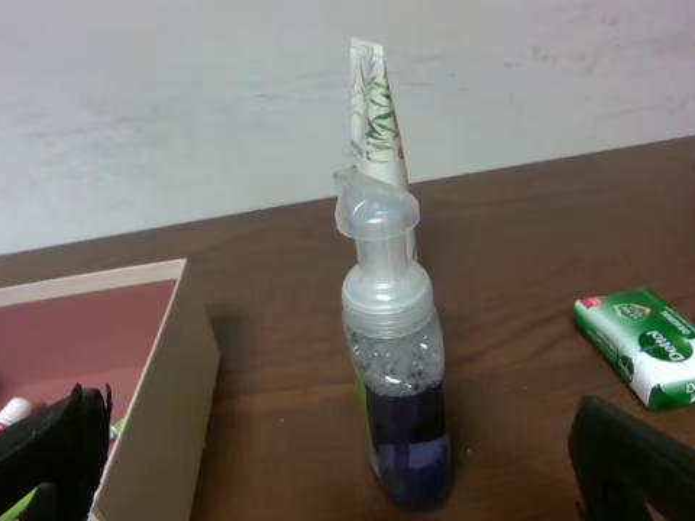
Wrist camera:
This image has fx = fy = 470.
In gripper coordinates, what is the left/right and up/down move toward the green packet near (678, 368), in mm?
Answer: 198 right and 100 down
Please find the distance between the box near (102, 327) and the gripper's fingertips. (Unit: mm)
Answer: 311
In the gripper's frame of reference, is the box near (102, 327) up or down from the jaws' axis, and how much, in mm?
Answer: 122 down
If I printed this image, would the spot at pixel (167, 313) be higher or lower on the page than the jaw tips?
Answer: Higher
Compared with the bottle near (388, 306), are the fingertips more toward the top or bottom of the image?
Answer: Bottom
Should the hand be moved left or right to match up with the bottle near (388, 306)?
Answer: right
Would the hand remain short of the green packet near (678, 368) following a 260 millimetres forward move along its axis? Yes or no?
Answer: No
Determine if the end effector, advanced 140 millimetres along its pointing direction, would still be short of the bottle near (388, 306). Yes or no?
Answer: No
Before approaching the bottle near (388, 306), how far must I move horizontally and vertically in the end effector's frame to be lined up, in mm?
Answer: 20 right and 27 down
